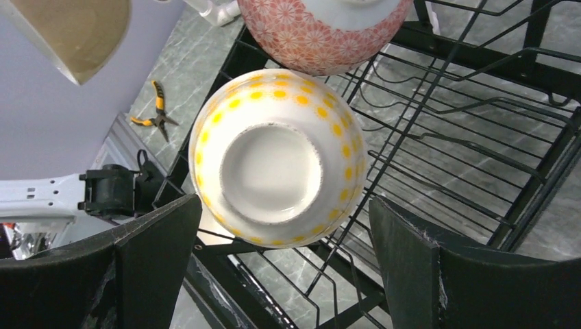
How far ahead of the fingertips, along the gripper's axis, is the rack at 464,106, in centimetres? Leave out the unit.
19.8
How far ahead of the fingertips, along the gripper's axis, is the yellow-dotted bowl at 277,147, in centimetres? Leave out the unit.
2.3
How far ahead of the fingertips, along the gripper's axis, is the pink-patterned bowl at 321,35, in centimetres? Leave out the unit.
7.6
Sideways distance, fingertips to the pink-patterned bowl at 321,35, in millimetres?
right 20
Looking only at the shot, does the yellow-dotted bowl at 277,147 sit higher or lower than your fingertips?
higher
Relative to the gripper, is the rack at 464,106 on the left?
no
